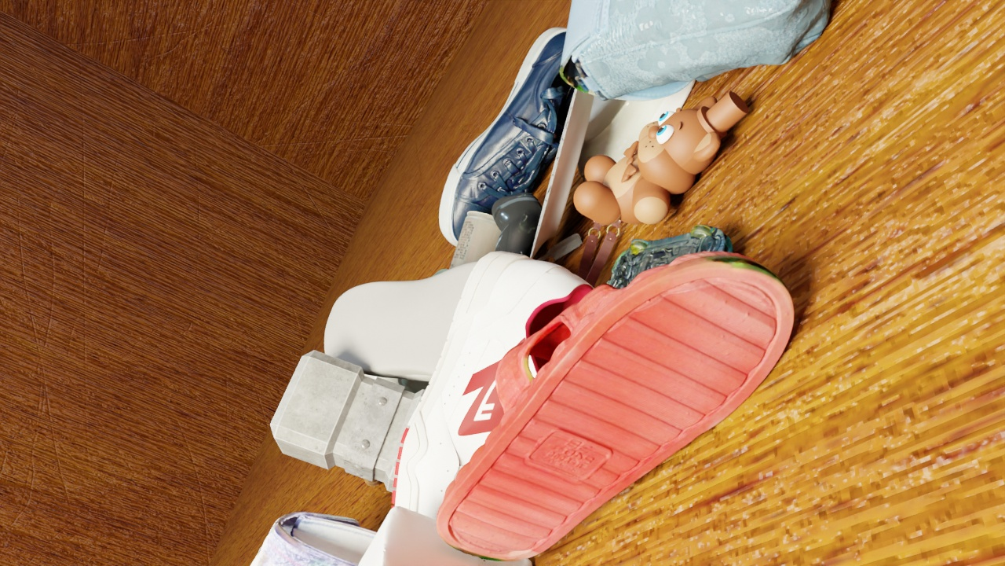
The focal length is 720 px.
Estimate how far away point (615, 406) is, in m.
0.37
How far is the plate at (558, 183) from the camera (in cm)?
64.3
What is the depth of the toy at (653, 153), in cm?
51.7
